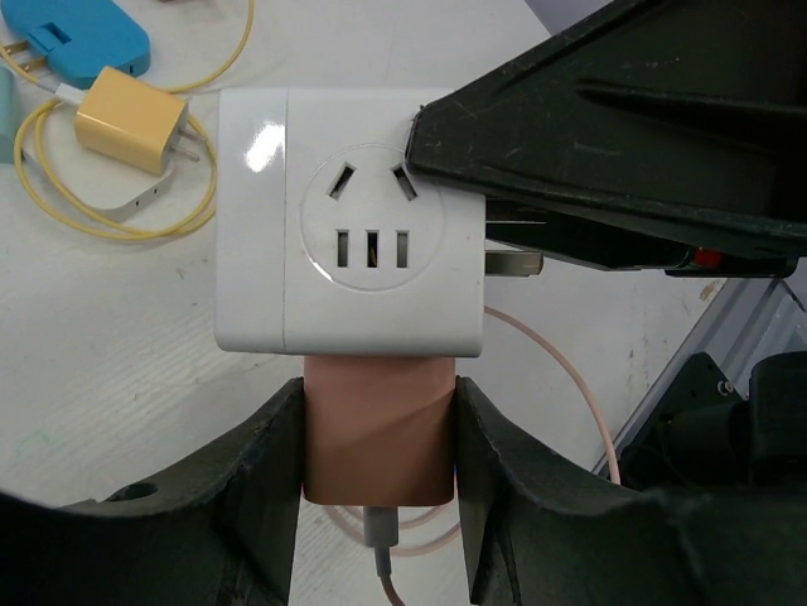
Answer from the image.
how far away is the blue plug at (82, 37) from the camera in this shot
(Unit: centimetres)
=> The depth at the blue plug at (82, 37) is 28.3 centimeters.
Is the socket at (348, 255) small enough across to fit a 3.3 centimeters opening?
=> No.
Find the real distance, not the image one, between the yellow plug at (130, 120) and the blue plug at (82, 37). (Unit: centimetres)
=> Going straight from the yellow plug at (130, 120) to the blue plug at (82, 37) covers 8.4 centimeters.
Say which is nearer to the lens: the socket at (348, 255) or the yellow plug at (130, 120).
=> Measured from the camera, the closer of the socket at (348, 255) and the yellow plug at (130, 120) is the socket.
